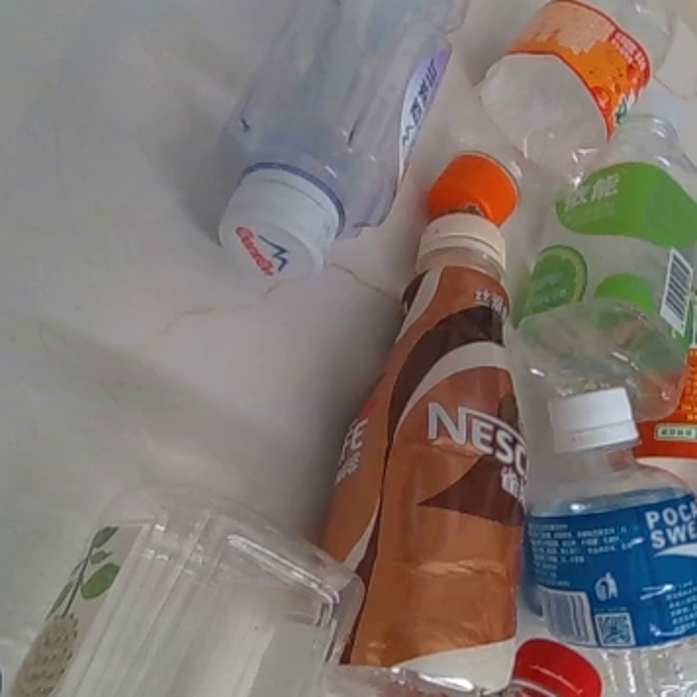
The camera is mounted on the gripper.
[request] Can you confirm the jaws are lined up with the orange cap @ 474,185 to within 2 cm? Reply YES or NO.
[reply] NO.
[request] Approach-axis distance from fingertips to the orange cap @ 474,185, please. Report lengths in cm.
[reply] 21.4
[request] does the gripper need to shift left to line up with the white cap @ 278,224
Reply YES or NO.
[reply] YES.
